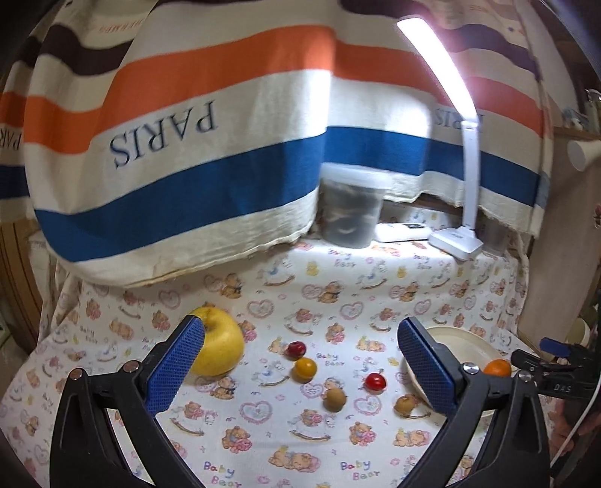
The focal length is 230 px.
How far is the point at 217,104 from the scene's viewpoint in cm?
19.1

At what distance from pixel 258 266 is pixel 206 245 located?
0.250 ft

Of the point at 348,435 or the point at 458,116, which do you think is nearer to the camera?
the point at 348,435

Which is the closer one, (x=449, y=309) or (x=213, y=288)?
(x=213, y=288)

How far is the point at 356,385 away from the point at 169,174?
0.331 meters

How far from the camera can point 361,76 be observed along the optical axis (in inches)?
10.28

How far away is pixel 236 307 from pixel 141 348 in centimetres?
16.5

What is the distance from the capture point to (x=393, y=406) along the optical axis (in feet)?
0.719

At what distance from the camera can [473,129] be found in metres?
0.235

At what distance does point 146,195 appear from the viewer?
201mm

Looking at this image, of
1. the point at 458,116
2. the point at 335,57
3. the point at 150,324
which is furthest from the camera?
the point at 458,116

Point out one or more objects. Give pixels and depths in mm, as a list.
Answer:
- bear-print white cloth (263,432): 184 mm

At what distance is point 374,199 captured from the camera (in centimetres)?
28.4

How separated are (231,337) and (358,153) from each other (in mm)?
314

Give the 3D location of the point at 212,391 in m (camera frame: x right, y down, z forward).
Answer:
(-0.104, 0.168, 0.224)

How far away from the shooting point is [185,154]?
20.0 cm

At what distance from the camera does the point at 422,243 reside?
360 mm

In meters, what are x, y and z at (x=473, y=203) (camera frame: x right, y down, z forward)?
(0.315, -0.085, 0.325)
